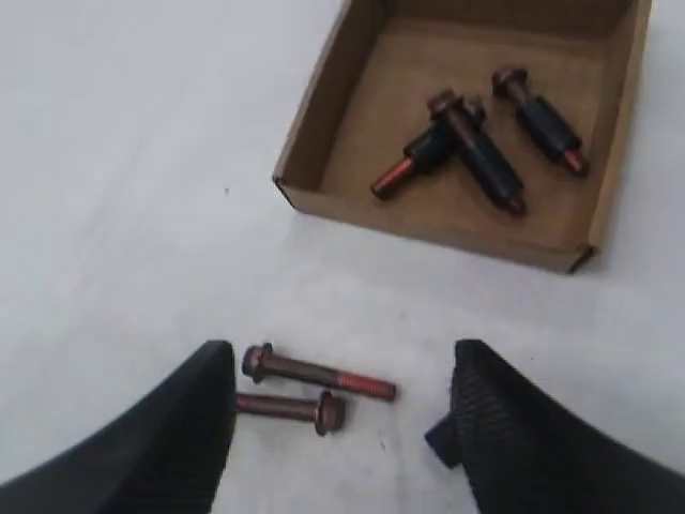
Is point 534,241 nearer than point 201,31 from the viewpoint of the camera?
Yes

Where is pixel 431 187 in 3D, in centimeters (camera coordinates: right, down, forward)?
(4.8, -2.5, 28.8)

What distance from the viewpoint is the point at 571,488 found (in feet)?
0.22

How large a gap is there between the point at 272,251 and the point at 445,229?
0.10m

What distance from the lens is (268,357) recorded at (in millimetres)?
256

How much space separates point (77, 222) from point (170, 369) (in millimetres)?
114

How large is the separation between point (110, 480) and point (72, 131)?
334 millimetres

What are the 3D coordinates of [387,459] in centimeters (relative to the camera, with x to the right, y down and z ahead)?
(2.0, 10.1, 23.7)

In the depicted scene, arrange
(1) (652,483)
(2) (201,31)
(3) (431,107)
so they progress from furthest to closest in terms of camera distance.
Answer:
1. (2) (201,31)
2. (3) (431,107)
3. (1) (652,483)

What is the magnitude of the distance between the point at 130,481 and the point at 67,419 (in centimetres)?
23.9

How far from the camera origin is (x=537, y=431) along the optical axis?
0.08 m

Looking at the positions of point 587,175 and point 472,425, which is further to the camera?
point 587,175

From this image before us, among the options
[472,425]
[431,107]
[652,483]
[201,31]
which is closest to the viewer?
[652,483]

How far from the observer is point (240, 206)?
0.30 m

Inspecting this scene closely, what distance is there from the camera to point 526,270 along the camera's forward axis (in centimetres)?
26.2

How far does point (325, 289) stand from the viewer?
275 mm

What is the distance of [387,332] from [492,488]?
0.545 ft

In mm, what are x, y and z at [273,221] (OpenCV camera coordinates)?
(-40, -7, 296)

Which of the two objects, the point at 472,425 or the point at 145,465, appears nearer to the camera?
the point at 145,465

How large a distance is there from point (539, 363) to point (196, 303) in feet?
0.57

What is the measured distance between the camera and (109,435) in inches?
3.11

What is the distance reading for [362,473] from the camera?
0.776ft

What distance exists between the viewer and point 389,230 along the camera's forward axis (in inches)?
11.00
